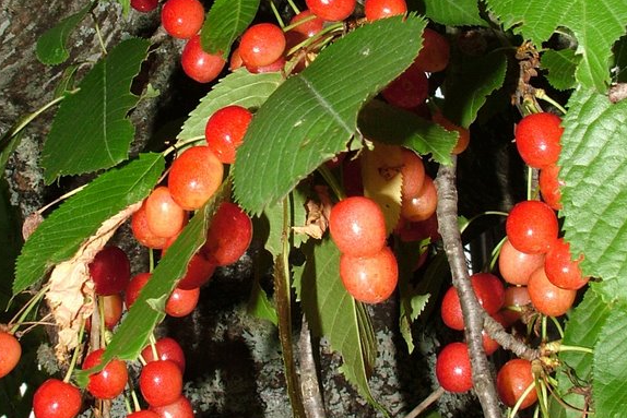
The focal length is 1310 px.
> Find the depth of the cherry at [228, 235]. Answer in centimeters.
42 centimeters
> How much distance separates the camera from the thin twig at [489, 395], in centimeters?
42 centimeters
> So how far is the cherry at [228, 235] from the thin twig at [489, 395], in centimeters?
10 centimeters
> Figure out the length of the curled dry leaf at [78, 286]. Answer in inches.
2 inches
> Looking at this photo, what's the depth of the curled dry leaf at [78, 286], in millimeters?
442 millimeters
